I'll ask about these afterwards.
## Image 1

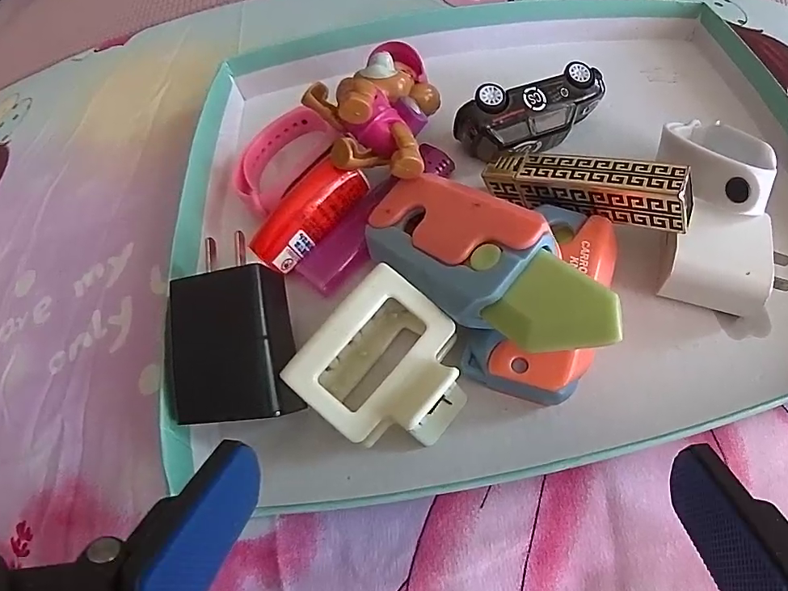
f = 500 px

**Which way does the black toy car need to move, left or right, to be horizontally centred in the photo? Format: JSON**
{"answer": "left"}

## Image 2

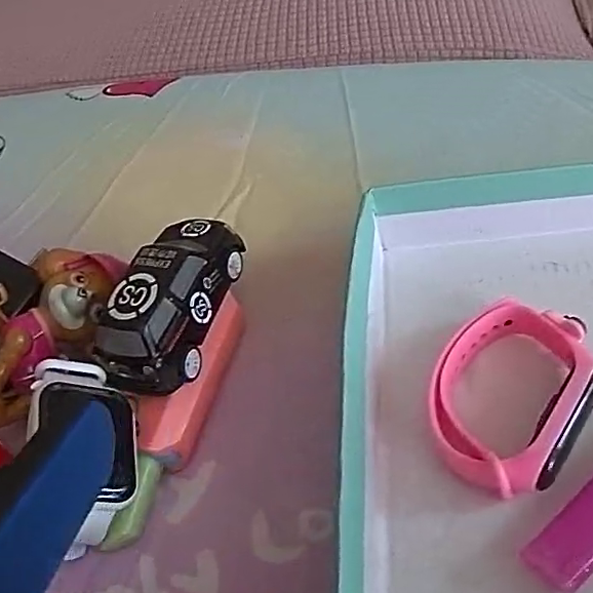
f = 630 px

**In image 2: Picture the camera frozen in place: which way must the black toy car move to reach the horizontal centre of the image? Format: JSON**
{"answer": "right"}

